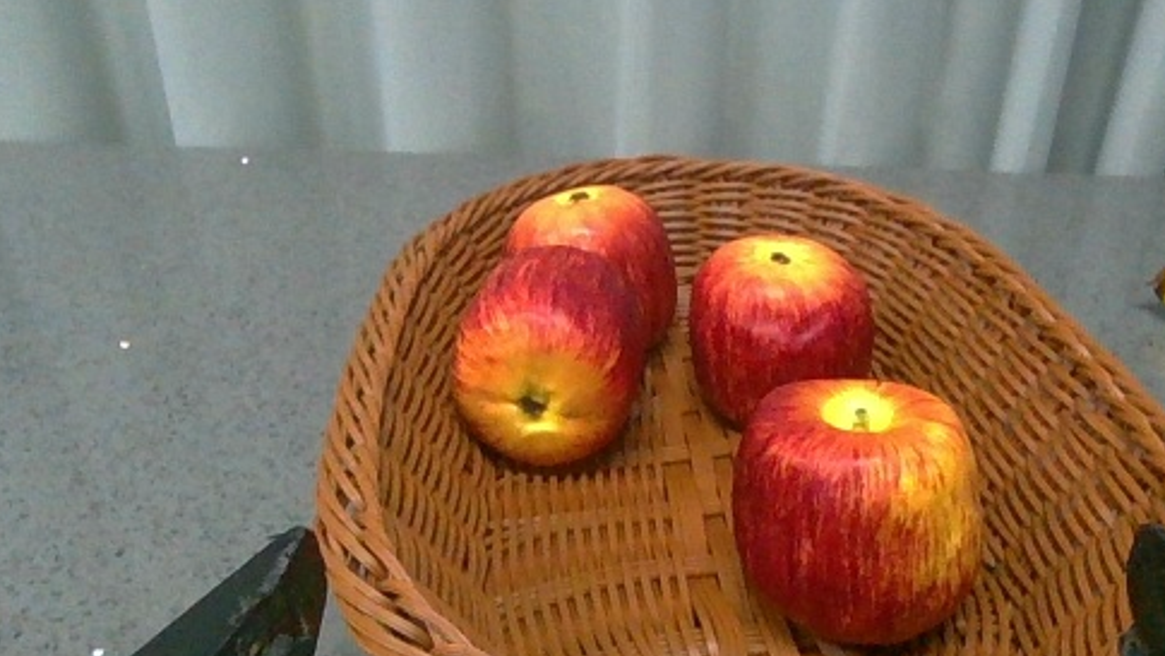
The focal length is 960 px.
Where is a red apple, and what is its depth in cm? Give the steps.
Location: (856, 517)
Edge pixels: (857, 380), (857, 642)
Size in pixels = 642 - 380 = 262 px
Physical size: about 7.1 cm
Distance = focal length * physical size / size in pixels = 960 * 7.1 / 262 = 26.0 cm
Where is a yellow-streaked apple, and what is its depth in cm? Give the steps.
Location: (553, 332)
Edge pixels: (550, 246), (550, 464)
Size in pixels = 464 - 246 = 218 px
Physical size: about 7.5 cm
Distance = focal length * physical size / size in pixels = 960 * 7.5 / 218 = 33.0 cm
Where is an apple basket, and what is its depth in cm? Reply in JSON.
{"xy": [568, 616], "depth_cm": 27.7}
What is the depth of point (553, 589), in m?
0.29
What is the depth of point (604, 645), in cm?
26.9
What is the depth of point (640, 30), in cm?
63.3
